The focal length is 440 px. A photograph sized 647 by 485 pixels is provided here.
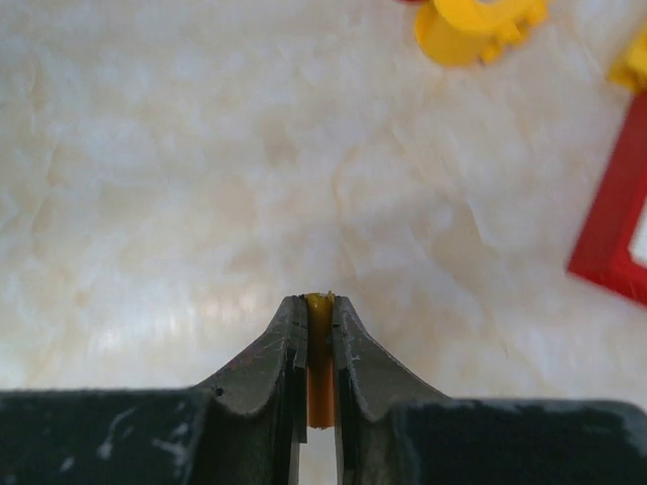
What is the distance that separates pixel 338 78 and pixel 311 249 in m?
0.08

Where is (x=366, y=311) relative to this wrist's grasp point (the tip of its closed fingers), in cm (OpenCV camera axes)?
(2.0, 1.0, 4.7)

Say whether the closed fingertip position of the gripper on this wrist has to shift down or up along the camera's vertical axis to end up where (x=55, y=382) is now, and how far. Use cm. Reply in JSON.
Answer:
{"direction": "down", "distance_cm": 3.9}

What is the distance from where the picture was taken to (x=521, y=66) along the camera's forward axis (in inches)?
8.15

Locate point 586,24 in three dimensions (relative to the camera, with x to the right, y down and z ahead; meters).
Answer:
(0.129, -0.107, 0.210)

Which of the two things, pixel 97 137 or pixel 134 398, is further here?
pixel 97 137

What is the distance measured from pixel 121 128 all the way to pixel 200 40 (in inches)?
2.15

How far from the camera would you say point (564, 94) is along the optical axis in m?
0.21

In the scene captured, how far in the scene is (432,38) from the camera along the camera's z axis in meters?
0.19

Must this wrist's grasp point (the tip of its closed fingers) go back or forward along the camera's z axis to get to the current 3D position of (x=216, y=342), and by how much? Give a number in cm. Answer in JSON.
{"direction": "forward", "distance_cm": 4.4}

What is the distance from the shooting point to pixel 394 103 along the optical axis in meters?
0.20

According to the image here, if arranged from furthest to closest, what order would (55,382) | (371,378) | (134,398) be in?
(55,382)
(371,378)
(134,398)

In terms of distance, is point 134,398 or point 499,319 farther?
point 499,319

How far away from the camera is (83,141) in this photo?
0.653 ft

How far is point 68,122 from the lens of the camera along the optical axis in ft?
0.66

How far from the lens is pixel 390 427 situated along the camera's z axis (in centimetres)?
3.2

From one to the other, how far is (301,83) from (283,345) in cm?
14.4

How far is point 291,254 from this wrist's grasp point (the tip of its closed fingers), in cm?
5.3

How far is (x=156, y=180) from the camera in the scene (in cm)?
19.8

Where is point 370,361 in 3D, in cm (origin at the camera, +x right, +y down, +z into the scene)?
(1.0, 2.4, 9.0)

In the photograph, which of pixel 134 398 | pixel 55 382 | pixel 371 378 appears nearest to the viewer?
pixel 134 398

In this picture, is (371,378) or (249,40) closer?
(371,378)

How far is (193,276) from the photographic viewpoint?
195 mm

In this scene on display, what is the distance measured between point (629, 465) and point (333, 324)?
0.09 m

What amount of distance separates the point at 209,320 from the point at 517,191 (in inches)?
6.01

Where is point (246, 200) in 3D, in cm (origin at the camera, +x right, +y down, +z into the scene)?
(-3.5, -1.9, 19.9)

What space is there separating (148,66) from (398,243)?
0.463ft
